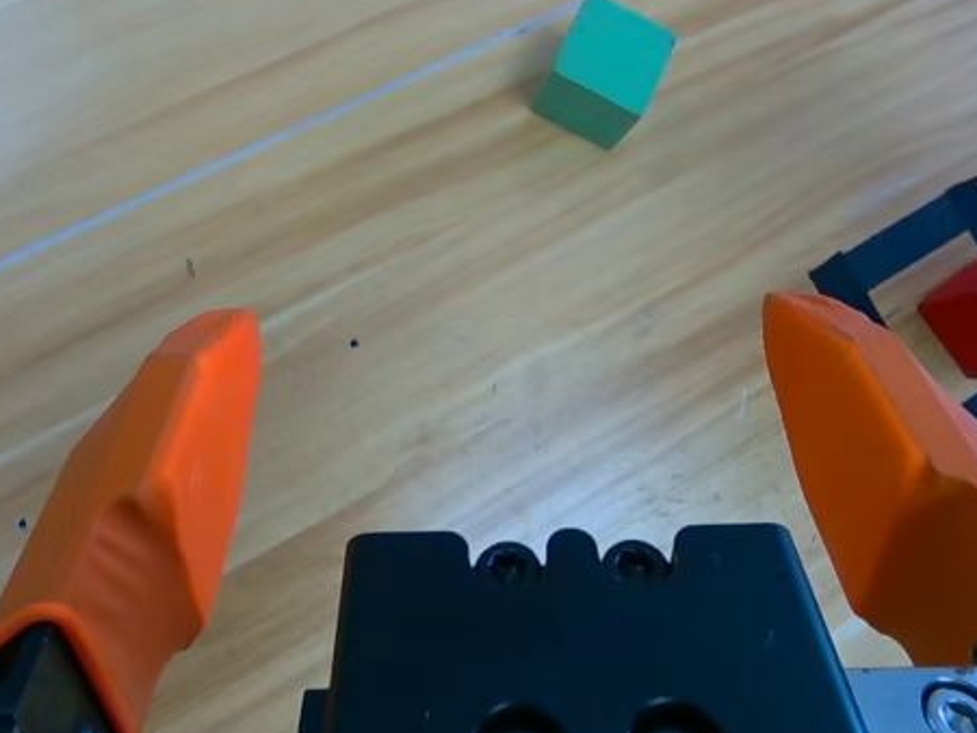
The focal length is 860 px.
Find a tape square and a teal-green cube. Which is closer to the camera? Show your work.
Tape square: at (897, 265), depth ~ 38.0 cm
Teal-green cube: at (605, 70), depth ~ 33.1 cm
Comparison: 33.1 < 38.0
Answer: teal-green cube
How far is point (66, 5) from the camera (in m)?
0.345
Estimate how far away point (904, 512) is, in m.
0.098
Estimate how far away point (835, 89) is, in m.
0.392
